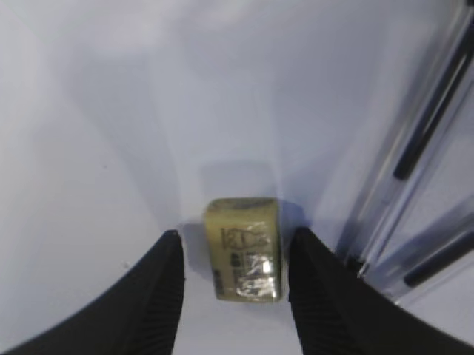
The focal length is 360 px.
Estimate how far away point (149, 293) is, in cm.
7.8
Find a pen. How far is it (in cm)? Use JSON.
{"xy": [422, 148], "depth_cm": 10.1}
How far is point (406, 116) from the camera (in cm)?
9.8
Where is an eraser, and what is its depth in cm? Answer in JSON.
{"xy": [244, 252], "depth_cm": 11.2}
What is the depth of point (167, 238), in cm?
10.6
